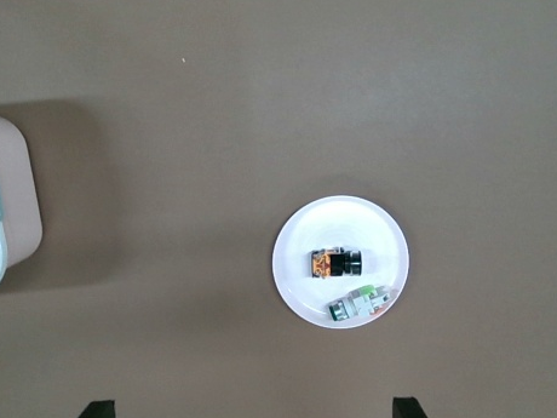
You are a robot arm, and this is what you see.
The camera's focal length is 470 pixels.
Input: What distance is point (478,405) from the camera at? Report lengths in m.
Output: 0.663 meters
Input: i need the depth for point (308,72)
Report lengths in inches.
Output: 24.5 inches
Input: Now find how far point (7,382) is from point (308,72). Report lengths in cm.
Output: 62.6 centimeters
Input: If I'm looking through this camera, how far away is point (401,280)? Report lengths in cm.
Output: 63.5 centimeters
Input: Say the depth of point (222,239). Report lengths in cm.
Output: 65.0 centimeters
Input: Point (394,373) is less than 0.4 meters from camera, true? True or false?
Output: False
